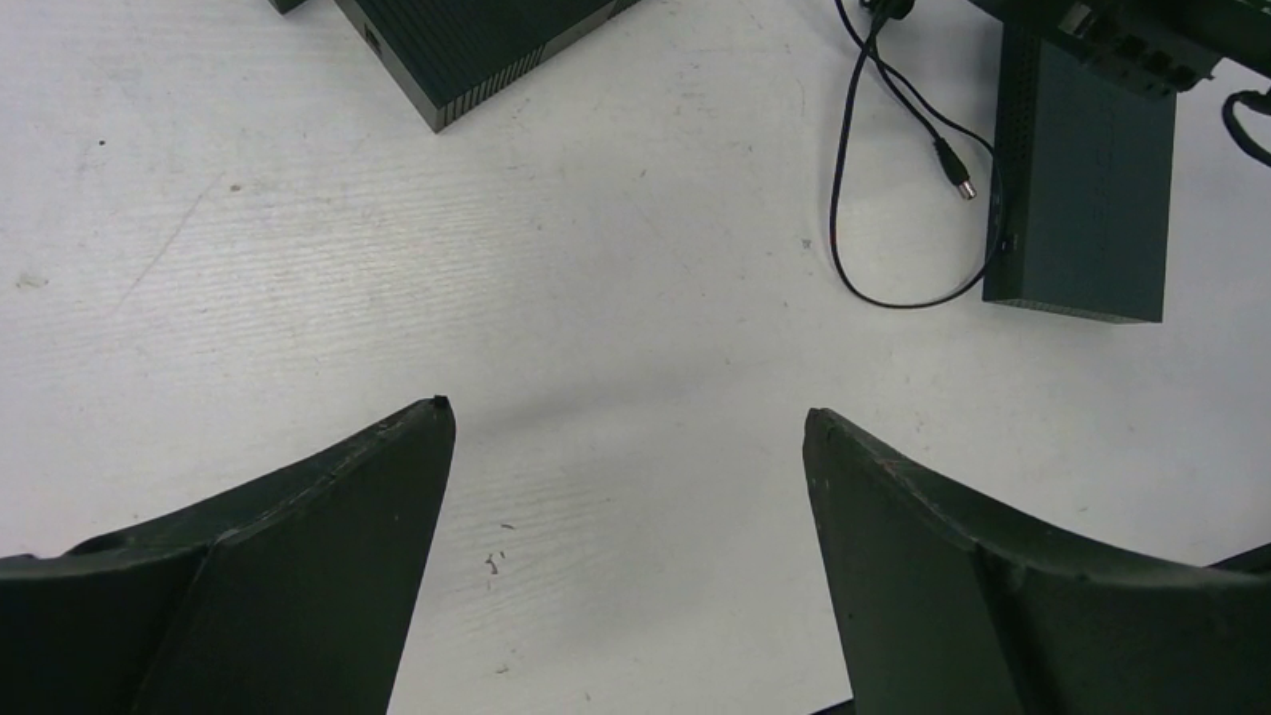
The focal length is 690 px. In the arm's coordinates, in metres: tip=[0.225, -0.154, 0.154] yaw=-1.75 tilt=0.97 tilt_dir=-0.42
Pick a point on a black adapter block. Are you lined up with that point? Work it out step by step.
Black adapter block: at (1083, 135)
Where the gripper would land if lowered straight down: (521, 395)
Error right in the picture ≈ 0.279 m
Error up in the picture ≈ 0.133 m
Picture right, in the arm's axes = (cos(yaw), sin(yaw)) = (cos(-1.75), sin(-1.75)) = (-0.178, -0.984)
Picture up, in the arm's axes = (-sin(yaw), cos(yaw)) = (0.984, -0.178)
Move = error right * picture right + error up * picture up = 0.279 * (-0.178, -0.984) + 0.133 * (0.984, -0.178) = (0.081, -0.298) m
Target = tip + move = (0.225, -0.154) + (0.081, -0.298) = (0.306, -0.452) m
Length of the move = sqrt(0.081^2 + (-0.298)^2) = 0.309 m
Lined up (within 0.02 m)? 0.309 >= 0.02, so no
